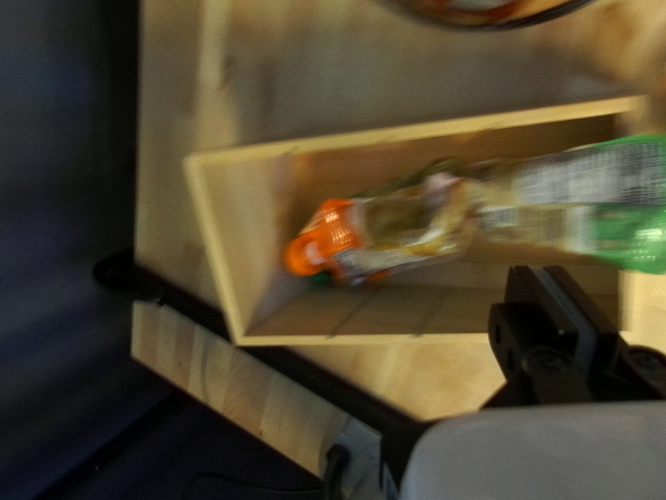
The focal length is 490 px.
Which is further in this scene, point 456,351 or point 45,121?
point 45,121

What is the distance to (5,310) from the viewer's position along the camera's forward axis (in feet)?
2.14

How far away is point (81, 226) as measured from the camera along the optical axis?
0.69m

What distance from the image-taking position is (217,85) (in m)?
0.46

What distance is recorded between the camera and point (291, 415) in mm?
561

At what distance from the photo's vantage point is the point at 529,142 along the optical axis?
0.34 m

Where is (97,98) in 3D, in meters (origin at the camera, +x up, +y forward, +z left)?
(0.191, 0.631, 0.295)

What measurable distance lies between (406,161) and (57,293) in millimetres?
565

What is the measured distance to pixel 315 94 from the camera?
1.359 feet

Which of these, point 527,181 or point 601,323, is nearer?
point 601,323

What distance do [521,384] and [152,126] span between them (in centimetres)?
49.4

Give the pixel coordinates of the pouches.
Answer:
(413,222)

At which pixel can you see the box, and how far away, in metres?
(214, 242), 0.339 metres

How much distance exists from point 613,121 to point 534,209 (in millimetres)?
76

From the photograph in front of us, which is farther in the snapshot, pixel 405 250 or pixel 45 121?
pixel 45 121

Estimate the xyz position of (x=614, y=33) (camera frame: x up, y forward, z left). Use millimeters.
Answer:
(135, 301, -176)

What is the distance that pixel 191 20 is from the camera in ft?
1.48

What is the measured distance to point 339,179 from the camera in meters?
0.42

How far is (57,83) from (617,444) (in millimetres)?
666
